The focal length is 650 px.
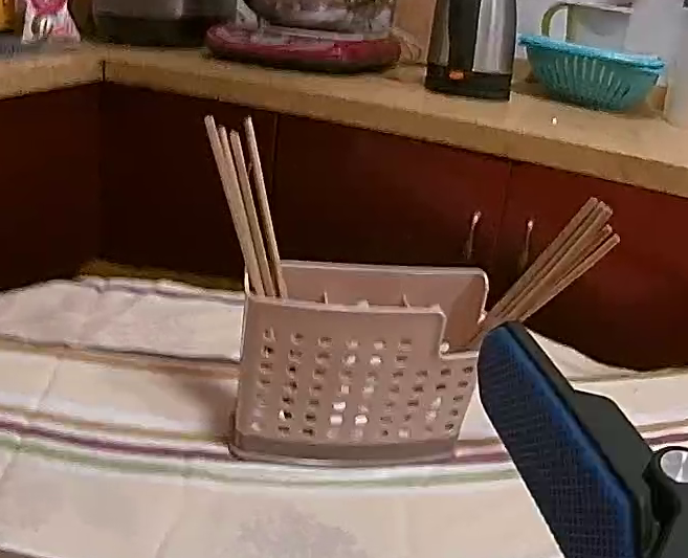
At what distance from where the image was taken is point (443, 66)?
987mm

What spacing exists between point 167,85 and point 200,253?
0.977 feet

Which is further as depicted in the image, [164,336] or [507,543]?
[164,336]

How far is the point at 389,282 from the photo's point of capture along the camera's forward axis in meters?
0.503

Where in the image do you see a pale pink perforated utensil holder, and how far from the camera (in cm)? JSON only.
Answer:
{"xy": [357, 381], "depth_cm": 46.6}

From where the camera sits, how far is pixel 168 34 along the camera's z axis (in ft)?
3.744

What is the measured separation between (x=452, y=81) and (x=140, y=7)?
24.08 inches

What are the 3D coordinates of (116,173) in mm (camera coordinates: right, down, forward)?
(-414, -189, 1118)

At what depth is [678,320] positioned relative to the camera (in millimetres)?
846

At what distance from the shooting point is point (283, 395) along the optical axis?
0.467 m

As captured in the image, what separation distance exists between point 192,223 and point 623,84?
79.4cm

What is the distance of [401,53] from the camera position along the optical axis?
129.4cm

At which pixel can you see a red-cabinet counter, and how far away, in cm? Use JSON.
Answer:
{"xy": [425, 104], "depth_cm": 91.3}

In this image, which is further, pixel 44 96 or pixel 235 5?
pixel 235 5

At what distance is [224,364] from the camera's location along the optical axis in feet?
2.009

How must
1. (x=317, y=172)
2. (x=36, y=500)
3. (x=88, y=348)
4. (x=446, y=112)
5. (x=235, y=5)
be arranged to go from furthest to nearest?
(x=235, y=5), (x=317, y=172), (x=446, y=112), (x=88, y=348), (x=36, y=500)

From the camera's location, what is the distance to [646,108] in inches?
45.59

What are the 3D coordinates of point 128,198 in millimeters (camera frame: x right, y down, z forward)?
(-393, -143, 1129)

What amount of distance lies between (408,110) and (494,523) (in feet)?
1.916
